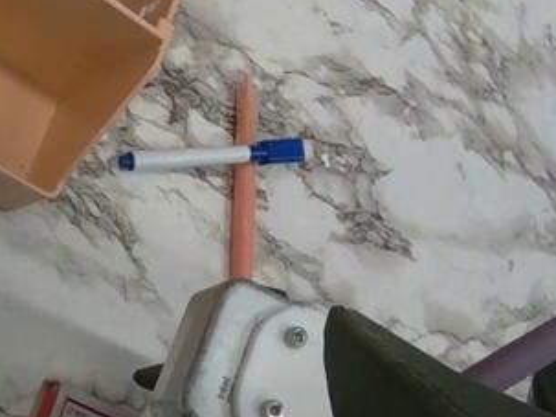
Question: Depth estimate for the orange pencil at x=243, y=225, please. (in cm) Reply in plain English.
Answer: Depth: 42.0 centimetres.

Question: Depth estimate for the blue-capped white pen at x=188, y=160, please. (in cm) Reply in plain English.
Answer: Depth: 39.8 centimetres.

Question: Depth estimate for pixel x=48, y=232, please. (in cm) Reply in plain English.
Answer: Depth: 35.2 centimetres.

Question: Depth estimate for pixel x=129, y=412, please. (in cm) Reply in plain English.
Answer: Depth: 35.0 centimetres.

